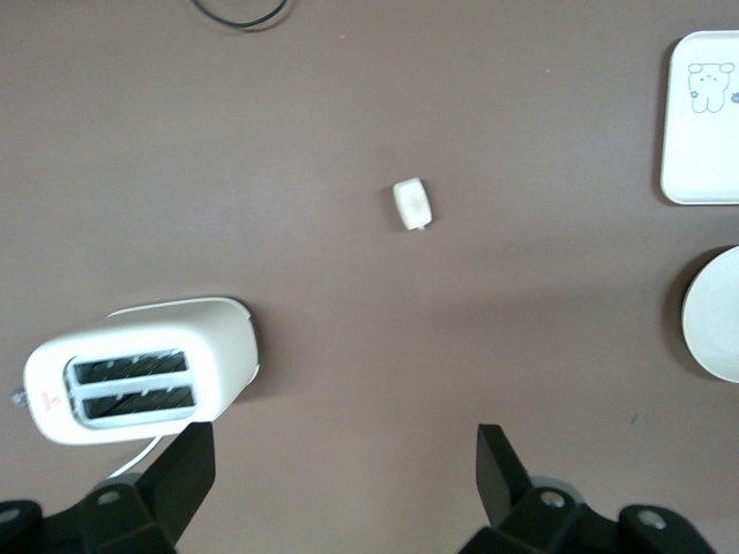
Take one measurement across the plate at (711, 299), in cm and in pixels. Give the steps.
Actual size ≈ 15.6 cm
Edge pixels: (710, 262), (710, 372)
Size in the image = 372 - 262 = 110 px
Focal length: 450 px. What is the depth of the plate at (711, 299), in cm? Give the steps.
Depth = focal length × actual size / size in the image = 450 × 15.6 / 110 = 63.8 cm
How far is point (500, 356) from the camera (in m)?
0.644
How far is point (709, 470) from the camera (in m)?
0.665
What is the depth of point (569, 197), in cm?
61.3
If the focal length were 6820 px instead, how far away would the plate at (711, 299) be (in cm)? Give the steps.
Depth = focal length × actual size / size in the image = 6820 × 15.6 / 110 = 967.2 cm
